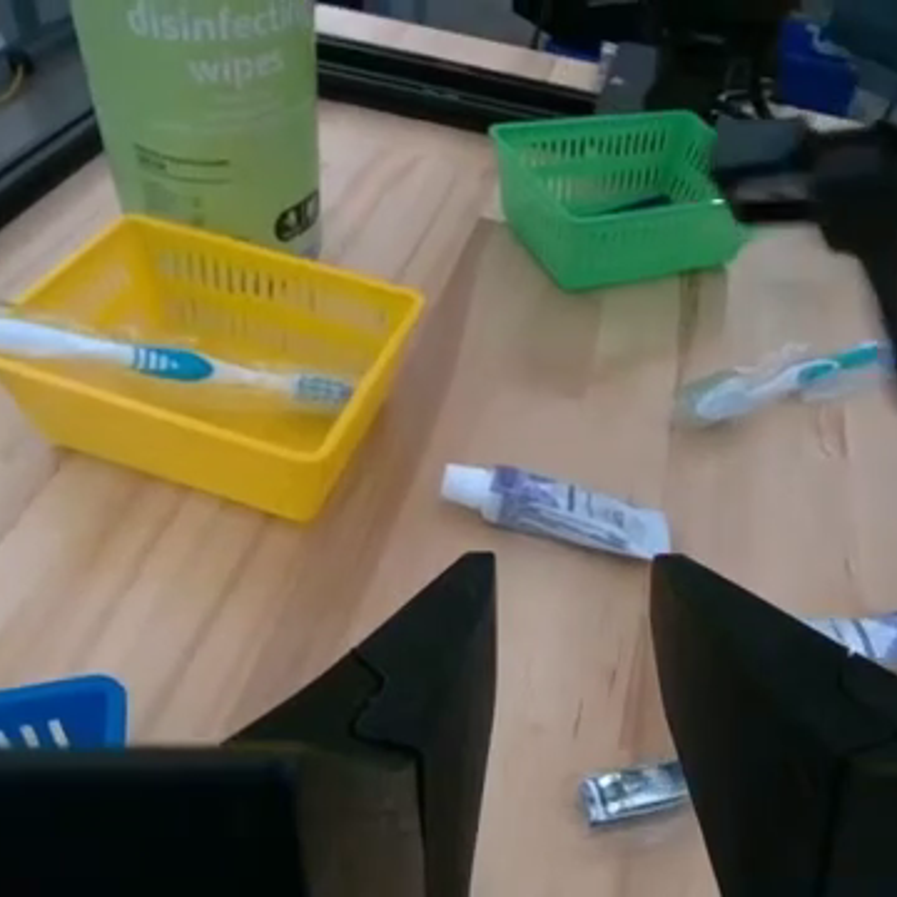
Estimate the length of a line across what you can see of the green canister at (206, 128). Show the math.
Actual span ≈ 10.1 cm
Edge pixels: (100, 128), (315, 128)
Apparent span = 315 - 100 = 215 px
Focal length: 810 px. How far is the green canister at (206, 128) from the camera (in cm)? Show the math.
Distance = focal length × actual span / apparent span = 810 × 10.1 / 215 = 38.1 cm
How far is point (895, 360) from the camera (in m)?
0.27
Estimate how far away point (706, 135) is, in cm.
52.9
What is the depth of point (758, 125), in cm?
27.8
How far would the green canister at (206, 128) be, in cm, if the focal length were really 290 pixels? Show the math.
Distance = focal length × actual span / apparent span = 290 × 10.1 / 215 = 13.6 cm
